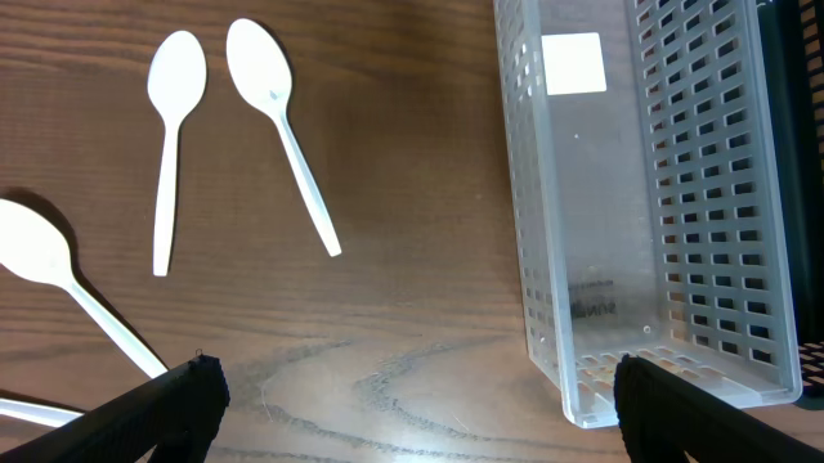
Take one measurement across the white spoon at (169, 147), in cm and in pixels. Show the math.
Actual size ≈ 17.0 cm
Edge pixels: (157, 275), (181, 31)
Size in pixels = sqrt((181 - 157)^2 + (275 - 31)^2) = 245 px
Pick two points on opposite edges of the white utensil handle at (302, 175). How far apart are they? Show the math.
Actual size ≈ 10.5 cm
Edge pixels: (277, 116), (337, 255)
Size in pixels = sqrt((337 - 277)^2 + (255 - 116)^2) = 151 px
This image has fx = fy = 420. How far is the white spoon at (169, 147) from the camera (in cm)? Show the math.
Depth = focal length * actual size / size in pixels = 420 * 17.0 / 245 = 29.1 cm
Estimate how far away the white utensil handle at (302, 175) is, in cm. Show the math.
Depth = focal length * actual size / size in pixels = 420 * 10.5 / 151 = 29.2 cm
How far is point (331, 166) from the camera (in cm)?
29.4
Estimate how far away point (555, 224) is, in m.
0.213
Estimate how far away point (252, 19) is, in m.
0.293
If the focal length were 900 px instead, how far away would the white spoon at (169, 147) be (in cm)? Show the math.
Depth = focal length * actual size / size in pixels = 900 * 17.0 / 245 = 62.4 cm
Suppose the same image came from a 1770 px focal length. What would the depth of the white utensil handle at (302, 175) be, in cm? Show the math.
Depth = focal length * actual size / size in pixels = 1770 * 10.5 / 151 = 123.1 cm
